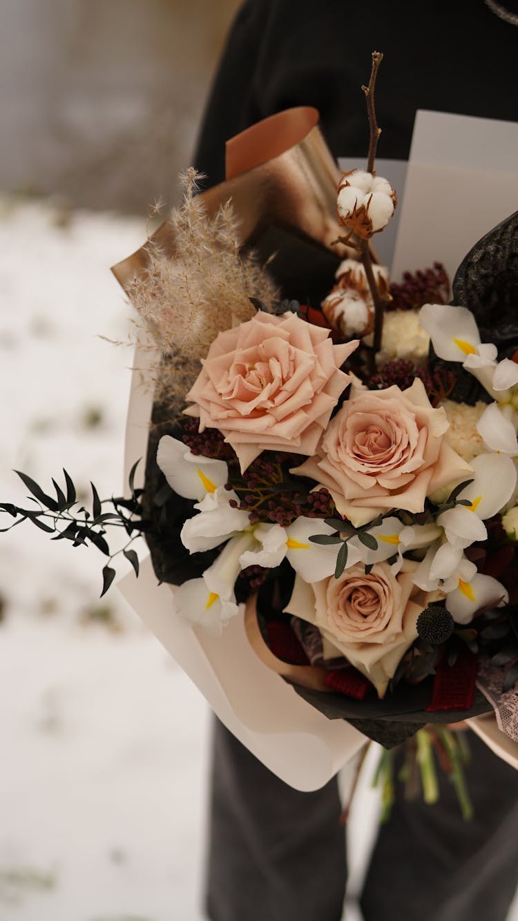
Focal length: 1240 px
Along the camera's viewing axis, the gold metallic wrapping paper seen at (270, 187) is 849 mm out.
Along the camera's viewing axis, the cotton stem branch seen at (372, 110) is 718 mm out.
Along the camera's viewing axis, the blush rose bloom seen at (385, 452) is 725 mm out.
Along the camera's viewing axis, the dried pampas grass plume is 781 mm out.
